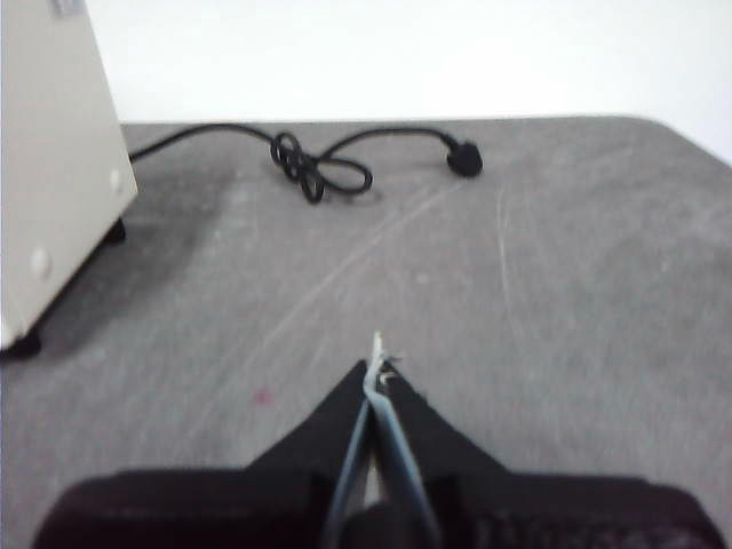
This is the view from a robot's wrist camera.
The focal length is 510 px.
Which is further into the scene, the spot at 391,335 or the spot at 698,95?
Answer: The spot at 698,95
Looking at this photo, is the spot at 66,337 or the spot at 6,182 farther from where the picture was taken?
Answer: The spot at 66,337
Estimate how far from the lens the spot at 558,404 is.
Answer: 28.1 cm
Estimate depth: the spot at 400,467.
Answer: 8.8 cm
